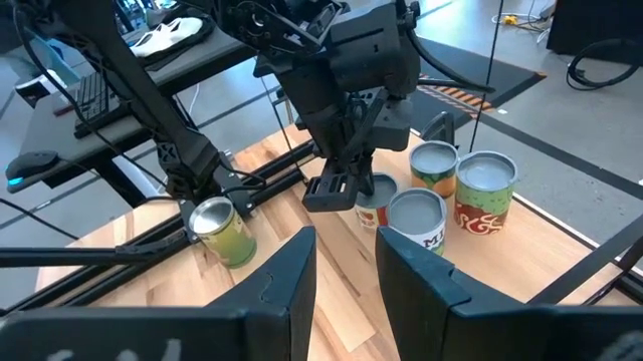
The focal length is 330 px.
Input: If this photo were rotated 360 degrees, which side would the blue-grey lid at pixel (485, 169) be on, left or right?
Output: Right.
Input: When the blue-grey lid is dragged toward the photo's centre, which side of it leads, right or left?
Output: Left.
